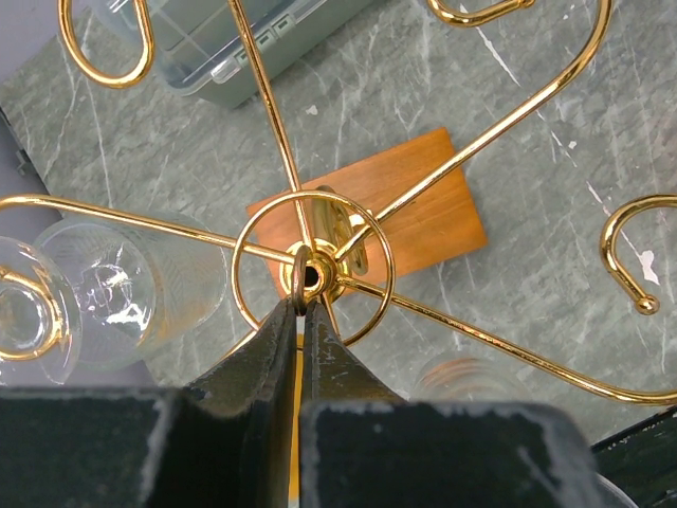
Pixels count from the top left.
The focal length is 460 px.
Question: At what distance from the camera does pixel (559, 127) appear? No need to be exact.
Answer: 0.44m

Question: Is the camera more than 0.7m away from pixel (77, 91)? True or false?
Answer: false

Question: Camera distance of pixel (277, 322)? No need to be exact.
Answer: 0.12m

